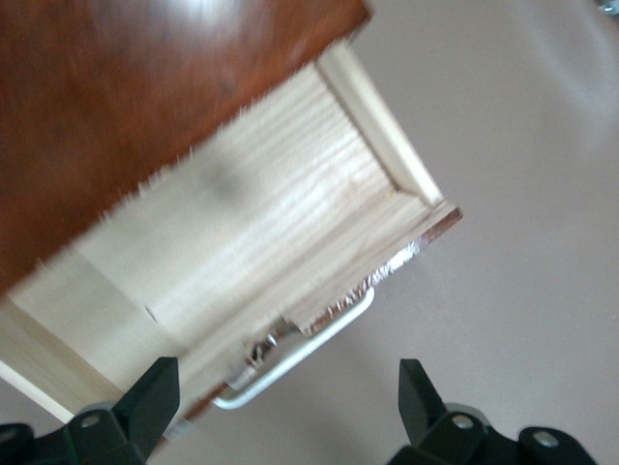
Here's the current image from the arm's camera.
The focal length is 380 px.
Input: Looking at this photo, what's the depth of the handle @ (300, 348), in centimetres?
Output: About 27.9cm.
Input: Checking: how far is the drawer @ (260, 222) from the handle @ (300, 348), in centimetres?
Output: About 10.7cm.
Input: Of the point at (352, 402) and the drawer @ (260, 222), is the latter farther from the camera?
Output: No.
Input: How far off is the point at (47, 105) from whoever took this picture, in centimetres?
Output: About 19.0cm.
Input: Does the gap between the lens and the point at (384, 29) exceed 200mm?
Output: Yes.
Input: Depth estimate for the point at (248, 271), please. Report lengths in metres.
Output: About 0.322m.
